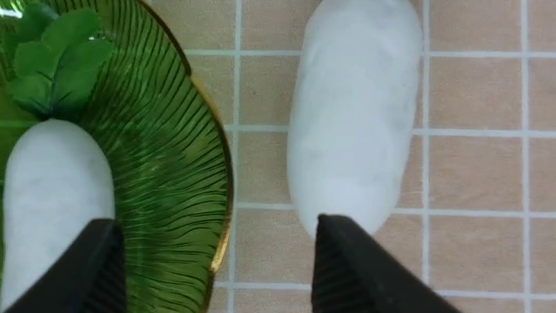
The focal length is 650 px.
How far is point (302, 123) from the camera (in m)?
0.296
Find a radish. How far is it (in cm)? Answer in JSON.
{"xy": [356, 90], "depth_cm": 28.3}
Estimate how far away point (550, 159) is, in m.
0.319
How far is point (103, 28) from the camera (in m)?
0.320
